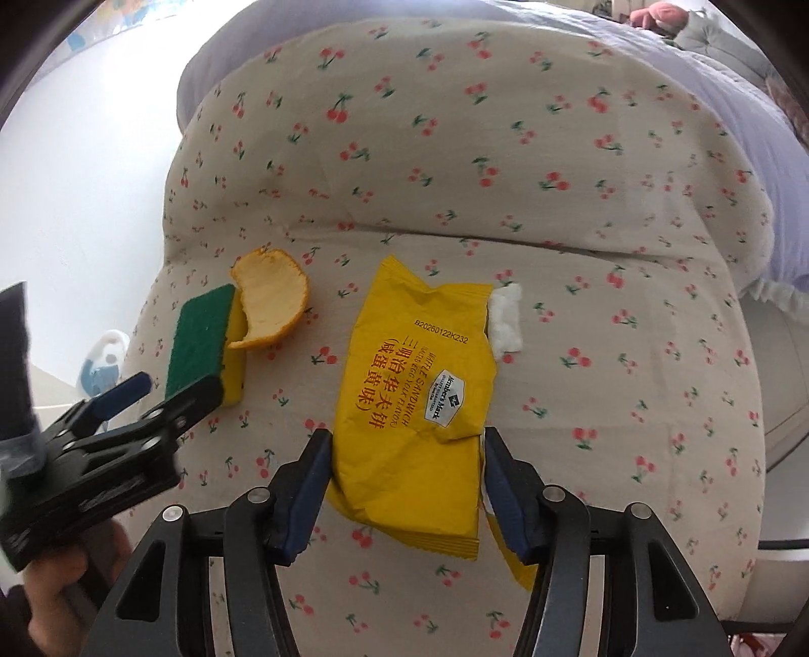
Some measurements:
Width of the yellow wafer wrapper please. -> approx. 57 mm
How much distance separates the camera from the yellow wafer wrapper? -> approx. 113 mm
